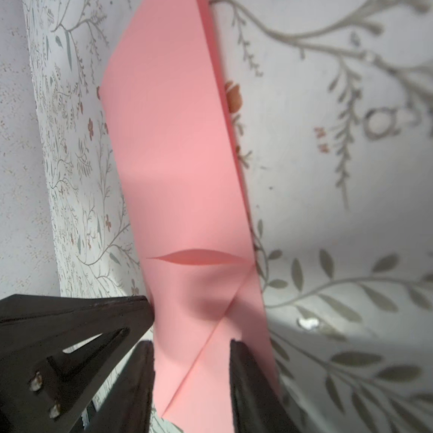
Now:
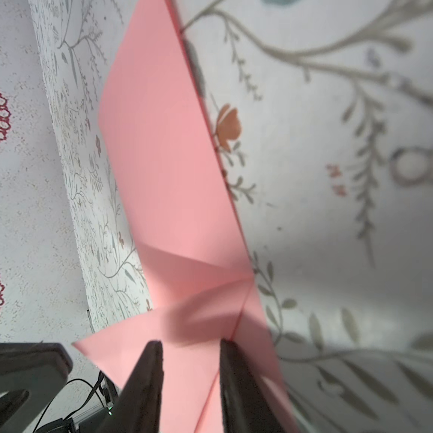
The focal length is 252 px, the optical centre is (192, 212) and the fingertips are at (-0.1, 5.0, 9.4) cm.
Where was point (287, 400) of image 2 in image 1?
[267, 344]
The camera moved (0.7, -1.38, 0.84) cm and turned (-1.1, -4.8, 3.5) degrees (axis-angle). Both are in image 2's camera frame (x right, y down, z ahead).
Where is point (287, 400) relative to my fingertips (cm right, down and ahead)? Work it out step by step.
In image 1: (267, 344)
Lens distortion: small
Without the rotation = (267, 344) rotated by (1.1, 4.8, -3.5) degrees = (298, 336)
Shift in y = 336 - 400 = -64 px
Pixels from centre = 336 - 212 = 124 px
Depth = (focal length * move down - pixels from centre * move ahead) / shift = (252 * (-1.38) - 124 * 0.84) / (-64) = (-347.76 - 104.16) / (-64) = -451.92 / (-64) = 7.1 cm
Right of the camera: about 2.7 cm
Down from the camera: about 4.9 cm
Offset = (right, down, depth) - fingertips = (2.7, 4.9, 7.1) - (-0.1, 5.0, 9.4) = (2.8, -0.1, -2.3) cm
Would the fingertips close on that exact spot? maybe
